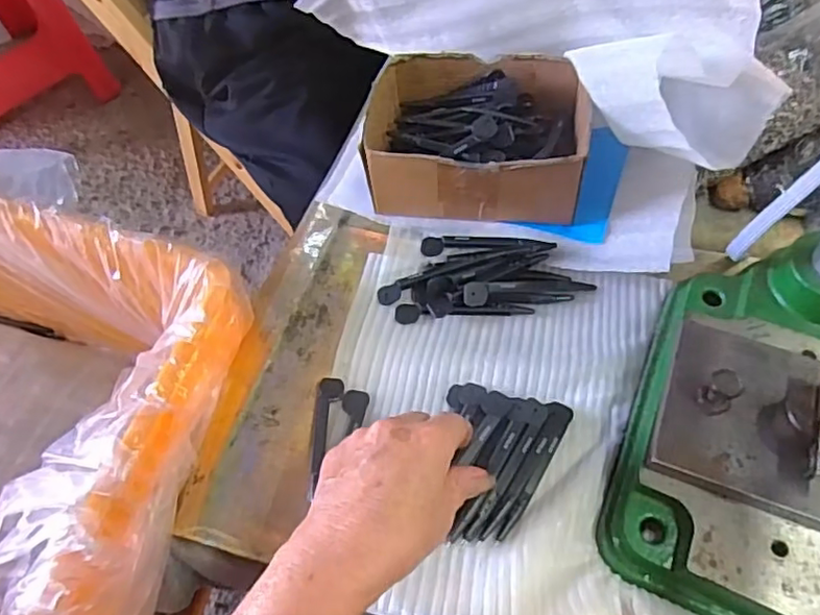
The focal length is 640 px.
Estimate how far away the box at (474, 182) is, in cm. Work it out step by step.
Opposite edges: (361, 139), (590, 139)
Actual span: about 18.3 cm
Apparent span = 590 - 361 = 229 px
Distance from the camera = focal length * actual span / apparent span = 640 * 18.3 / 229 = 51.1 cm
